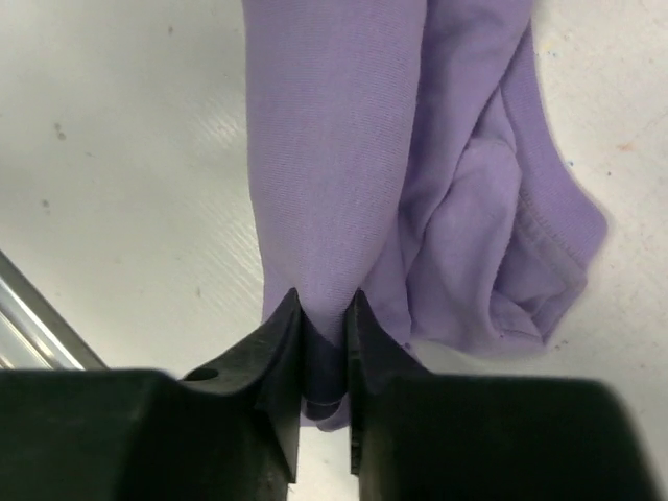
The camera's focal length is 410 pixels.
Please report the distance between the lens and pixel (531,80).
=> The camera is 15.3 centimeters from pixel (531,80).
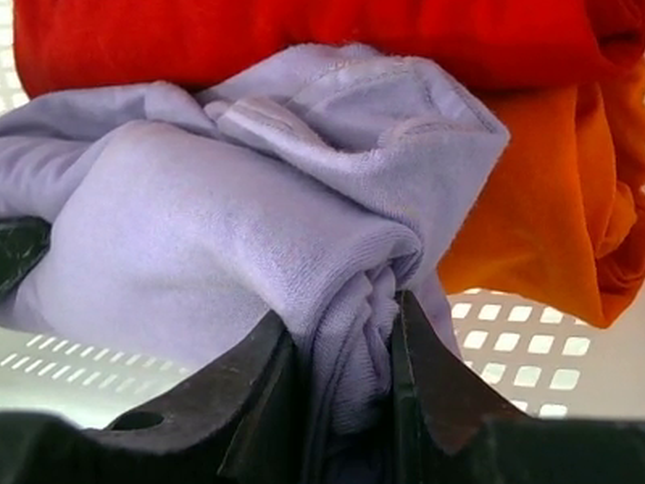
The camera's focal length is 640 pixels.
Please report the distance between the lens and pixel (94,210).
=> The camera is 19.2 centimeters from pixel (94,210).
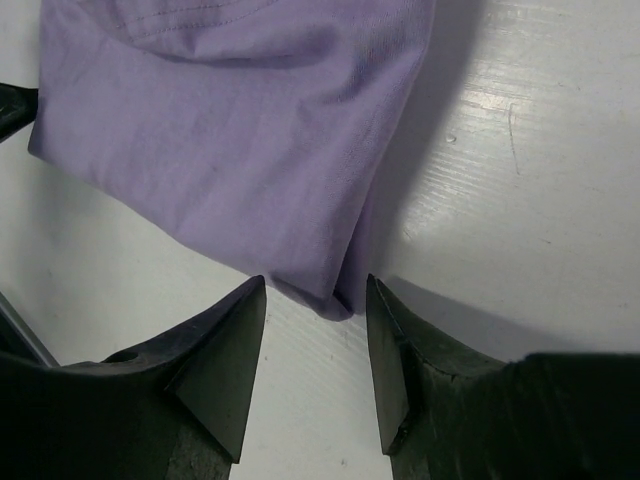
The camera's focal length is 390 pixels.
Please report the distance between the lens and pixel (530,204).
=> The camera is 12.2 centimeters from pixel (530,204).
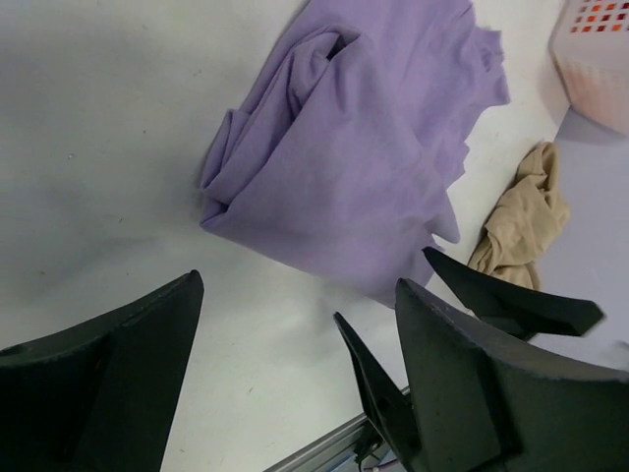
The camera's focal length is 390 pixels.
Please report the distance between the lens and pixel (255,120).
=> The camera is 17.1 centimeters from pixel (255,120).
